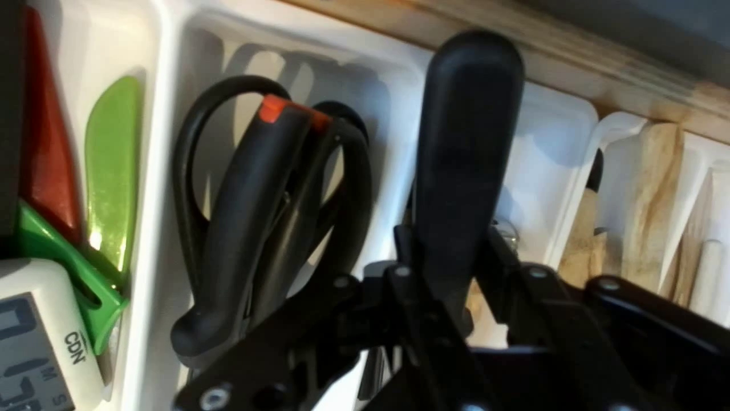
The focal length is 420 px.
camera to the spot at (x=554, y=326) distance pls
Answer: It's 0.094 m away.
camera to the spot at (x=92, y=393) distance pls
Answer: It's 0.181 m away.
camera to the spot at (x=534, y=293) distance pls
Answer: It's 0.115 m away.
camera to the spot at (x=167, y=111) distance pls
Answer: It's 0.135 m away.
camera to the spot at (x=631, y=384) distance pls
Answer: It's 0.075 m away.
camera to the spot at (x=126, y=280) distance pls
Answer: It's 0.176 m away.
